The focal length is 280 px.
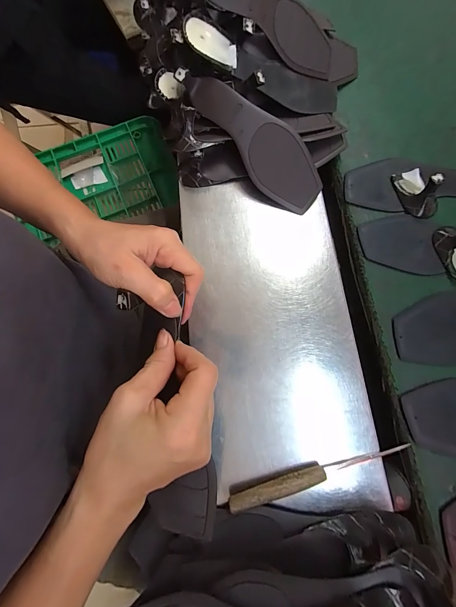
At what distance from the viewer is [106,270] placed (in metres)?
0.23

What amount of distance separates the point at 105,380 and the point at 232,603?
0.700 feet

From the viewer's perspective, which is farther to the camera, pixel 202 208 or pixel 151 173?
pixel 151 173

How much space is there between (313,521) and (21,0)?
104.2 cm

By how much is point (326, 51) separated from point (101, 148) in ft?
1.71

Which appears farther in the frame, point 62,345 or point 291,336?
point 291,336

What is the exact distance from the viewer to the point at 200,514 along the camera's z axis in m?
0.29

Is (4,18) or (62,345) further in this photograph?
(4,18)

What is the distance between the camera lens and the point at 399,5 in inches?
16.91

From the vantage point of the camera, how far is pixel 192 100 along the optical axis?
33.2cm

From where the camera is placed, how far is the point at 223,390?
34.7 centimetres

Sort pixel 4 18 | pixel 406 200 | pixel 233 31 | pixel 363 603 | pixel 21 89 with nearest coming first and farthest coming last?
1. pixel 363 603
2. pixel 233 31
3. pixel 406 200
4. pixel 4 18
5. pixel 21 89

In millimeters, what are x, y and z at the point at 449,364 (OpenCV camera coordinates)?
(269, 65, 371)

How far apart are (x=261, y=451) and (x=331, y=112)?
463 mm

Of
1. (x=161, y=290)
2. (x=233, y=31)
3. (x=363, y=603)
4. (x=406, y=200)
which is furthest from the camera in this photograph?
(x=406, y=200)

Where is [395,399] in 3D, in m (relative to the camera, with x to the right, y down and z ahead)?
(0.199, 0.104, 0.368)

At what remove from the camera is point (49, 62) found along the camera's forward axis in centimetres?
54.8

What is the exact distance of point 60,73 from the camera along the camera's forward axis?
57.2 centimetres

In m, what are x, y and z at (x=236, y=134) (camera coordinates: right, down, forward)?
(0.011, -0.223, 0.334)

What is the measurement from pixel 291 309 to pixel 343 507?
0.20m

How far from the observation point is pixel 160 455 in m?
0.20

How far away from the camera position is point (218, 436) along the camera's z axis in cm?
34.0

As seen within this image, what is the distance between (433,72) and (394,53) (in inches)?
2.85
